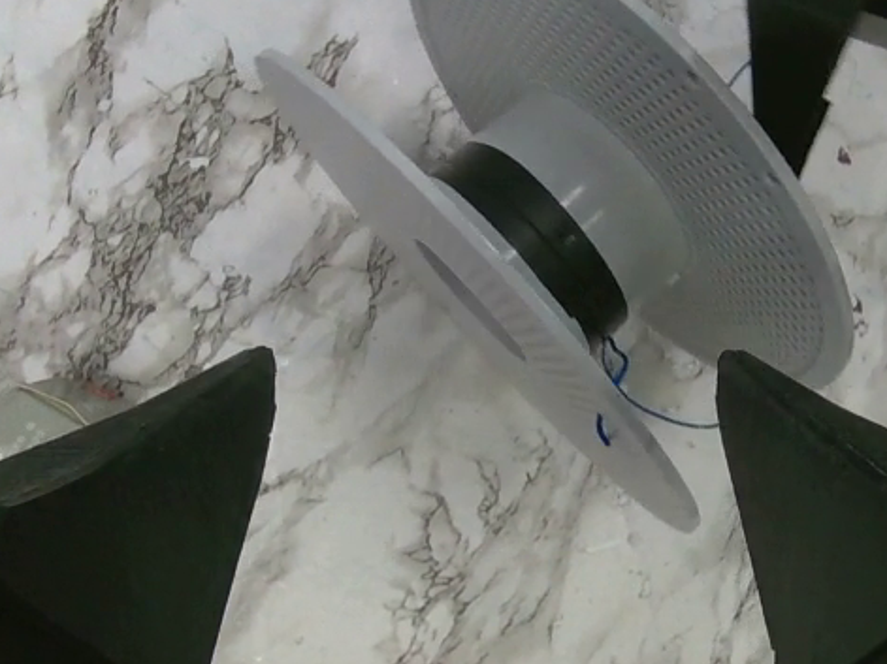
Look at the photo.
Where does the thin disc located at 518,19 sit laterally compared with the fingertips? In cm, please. right 0.4 cm
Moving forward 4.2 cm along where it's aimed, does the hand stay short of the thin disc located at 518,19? yes
